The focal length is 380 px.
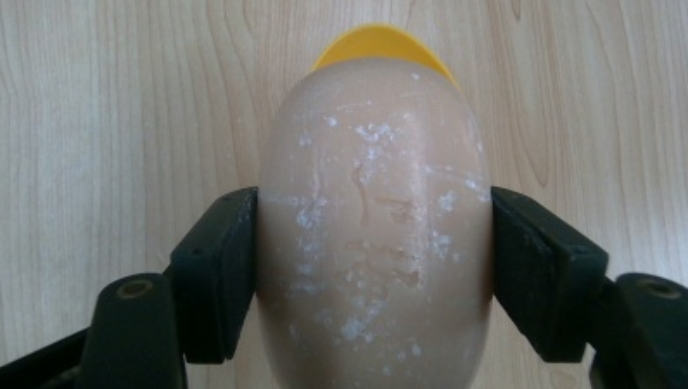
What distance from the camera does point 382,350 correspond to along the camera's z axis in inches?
2.71

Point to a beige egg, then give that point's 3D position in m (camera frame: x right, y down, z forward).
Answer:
(372, 239), at (0.005, 0.008, 0.070)

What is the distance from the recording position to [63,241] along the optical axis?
0.174 metres

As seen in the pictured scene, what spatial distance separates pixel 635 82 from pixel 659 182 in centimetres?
6.2

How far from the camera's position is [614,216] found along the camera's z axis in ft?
0.702

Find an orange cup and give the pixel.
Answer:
(381, 42)

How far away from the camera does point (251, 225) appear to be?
0.272ft

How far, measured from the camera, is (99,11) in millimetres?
189

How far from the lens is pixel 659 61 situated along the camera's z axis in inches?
9.11

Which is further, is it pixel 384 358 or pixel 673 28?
pixel 673 28

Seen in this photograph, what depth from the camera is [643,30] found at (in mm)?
233

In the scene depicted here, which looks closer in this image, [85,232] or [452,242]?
[452,242]

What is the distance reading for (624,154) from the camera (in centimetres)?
22.0

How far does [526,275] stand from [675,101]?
237 mm

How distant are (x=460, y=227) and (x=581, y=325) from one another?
0.090 ft

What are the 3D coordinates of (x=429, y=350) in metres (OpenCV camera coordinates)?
(0.016, 0.029, 0.071)

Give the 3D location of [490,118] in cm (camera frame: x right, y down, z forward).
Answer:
(8.2, -4.3, 21.1)

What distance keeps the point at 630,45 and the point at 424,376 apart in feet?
0.848

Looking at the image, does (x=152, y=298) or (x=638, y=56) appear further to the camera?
(x=638, y=56)
